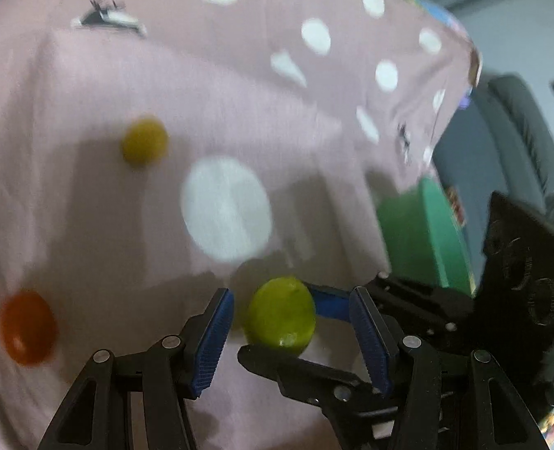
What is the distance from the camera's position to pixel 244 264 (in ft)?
0.51

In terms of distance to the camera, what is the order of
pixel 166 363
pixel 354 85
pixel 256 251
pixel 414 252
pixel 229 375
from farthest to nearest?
pixel 354 85 → pixel 414 252 → pixel 256 251 → pixel 229 375 → pixel 166 363

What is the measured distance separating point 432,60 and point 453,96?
0.465 ft

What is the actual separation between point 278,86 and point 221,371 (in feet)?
0.71

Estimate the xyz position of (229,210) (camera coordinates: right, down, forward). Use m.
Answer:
(-0.030, -0.009, 0.161)

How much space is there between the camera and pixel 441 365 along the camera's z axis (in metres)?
0.06

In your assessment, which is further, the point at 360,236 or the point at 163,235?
the point at 360,236

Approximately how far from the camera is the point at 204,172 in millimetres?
156

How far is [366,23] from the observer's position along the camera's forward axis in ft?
1.22

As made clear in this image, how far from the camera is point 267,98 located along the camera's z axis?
0.595 feet

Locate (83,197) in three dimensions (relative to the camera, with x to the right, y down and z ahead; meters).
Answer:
(-0.097, -0.014, 0.099)

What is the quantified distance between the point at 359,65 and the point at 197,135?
16.62 inches

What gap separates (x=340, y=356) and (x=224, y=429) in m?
0.11

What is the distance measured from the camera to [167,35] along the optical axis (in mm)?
158

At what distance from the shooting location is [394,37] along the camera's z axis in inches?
16.01

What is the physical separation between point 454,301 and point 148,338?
0.584ft

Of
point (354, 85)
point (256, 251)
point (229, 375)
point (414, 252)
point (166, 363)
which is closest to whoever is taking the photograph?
point (166, 363)

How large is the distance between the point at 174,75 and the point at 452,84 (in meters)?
0.70

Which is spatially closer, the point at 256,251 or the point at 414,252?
the point at 256,251

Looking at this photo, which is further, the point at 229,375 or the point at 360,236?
the point at 360,236

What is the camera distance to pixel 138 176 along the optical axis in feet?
0.41

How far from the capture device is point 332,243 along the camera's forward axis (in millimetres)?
204

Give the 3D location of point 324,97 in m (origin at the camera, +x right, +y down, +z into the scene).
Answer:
(0.063, -0.174, 0.309)
